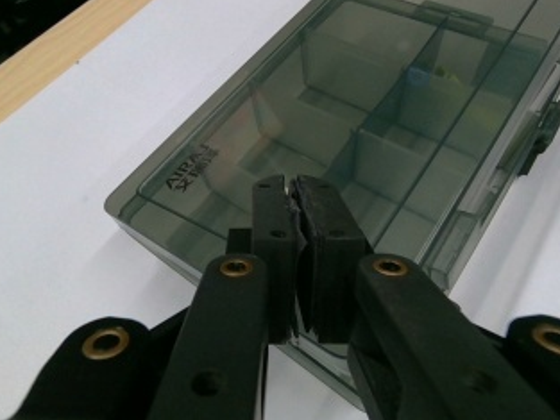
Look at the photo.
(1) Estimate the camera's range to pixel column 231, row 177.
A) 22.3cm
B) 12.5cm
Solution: A)
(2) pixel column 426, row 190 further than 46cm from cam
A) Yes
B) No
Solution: B)
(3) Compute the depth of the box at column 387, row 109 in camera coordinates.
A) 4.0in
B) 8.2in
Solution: B)
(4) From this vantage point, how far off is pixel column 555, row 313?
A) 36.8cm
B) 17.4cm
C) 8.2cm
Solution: B)
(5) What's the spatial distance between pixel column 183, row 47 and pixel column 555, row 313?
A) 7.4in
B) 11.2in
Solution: B)
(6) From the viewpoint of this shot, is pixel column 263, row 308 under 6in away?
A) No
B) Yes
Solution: B)
